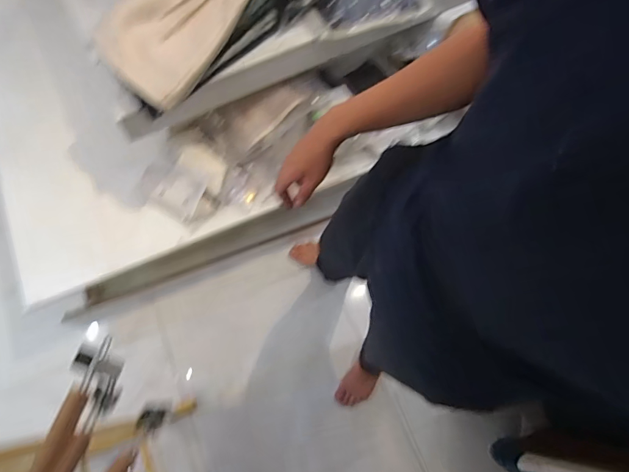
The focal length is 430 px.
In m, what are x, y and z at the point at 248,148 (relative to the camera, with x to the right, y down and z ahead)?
(-0.194, -0.253, 1.215)

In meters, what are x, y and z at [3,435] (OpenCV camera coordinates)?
(-0.924, 0.592, 1.178)

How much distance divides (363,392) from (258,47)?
1048 millimetres

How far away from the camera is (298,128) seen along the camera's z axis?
122.6 cm

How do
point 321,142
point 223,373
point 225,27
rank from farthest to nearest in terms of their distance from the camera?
point 223,373, point 225,27, point 321,142

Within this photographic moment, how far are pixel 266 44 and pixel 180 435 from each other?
112.7 cm

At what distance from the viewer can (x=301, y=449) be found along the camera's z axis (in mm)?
1279

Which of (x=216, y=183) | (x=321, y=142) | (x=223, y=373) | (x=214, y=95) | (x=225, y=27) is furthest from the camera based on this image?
(x=223, y=373)

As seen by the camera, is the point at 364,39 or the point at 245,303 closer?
the point at 364,39

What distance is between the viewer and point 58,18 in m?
1.577

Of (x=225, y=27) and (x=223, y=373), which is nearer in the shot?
(x=225, y=27)

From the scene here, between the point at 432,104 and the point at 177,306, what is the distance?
1.097 meters

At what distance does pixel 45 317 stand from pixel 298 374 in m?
0.822

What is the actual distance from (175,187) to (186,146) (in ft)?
0.419

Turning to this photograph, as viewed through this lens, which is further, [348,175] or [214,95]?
[348,175]

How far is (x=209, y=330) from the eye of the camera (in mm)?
1388

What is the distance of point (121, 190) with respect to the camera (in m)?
1.196

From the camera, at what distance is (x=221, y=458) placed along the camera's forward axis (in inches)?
48.32

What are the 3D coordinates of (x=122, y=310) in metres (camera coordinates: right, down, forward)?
(-0.618, 0.239, 1.307)

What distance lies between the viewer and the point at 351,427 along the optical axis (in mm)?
1311

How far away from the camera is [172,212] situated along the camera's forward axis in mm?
1192

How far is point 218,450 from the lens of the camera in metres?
1.237

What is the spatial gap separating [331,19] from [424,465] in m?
1.293
